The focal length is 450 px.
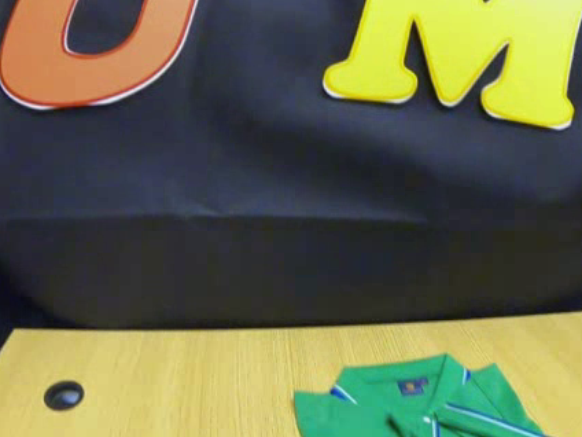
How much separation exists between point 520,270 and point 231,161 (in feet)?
1.48

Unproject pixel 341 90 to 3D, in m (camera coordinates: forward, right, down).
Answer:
(0.496, 0.048, -0.170)

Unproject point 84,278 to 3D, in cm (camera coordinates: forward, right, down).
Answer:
(54.8, -28.7, 7.3)

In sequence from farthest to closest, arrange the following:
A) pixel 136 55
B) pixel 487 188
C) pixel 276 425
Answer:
1. pixel 487 188
2. pixel 136 55
3. pixel 276 425

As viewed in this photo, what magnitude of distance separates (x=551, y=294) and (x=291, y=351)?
435 millimetres

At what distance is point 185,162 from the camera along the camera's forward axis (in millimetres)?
515

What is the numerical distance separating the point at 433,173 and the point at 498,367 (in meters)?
0.29

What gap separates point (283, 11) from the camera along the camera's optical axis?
46.8 cm

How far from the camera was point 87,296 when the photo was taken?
55.7 cm

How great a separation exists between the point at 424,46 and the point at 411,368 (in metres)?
0.44

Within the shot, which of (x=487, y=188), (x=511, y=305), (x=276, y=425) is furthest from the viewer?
(x=511, y=305)

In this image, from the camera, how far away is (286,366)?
49.9 centimetres

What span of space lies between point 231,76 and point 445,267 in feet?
1.32

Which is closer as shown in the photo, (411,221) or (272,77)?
(272,77)

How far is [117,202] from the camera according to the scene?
20.48 inches

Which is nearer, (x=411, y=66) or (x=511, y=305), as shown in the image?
(x=411, y=66)

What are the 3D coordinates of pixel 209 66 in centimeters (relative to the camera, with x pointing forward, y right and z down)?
(48.4, -10.7, -19.9)

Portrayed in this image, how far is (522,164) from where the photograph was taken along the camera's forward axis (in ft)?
1.72

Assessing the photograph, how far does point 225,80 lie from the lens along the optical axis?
0.49 m

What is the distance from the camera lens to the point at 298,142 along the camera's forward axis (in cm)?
51.3

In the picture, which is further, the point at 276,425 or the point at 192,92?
the point at 192,92

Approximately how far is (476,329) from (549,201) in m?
0.24

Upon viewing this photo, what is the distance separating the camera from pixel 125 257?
54.4cm
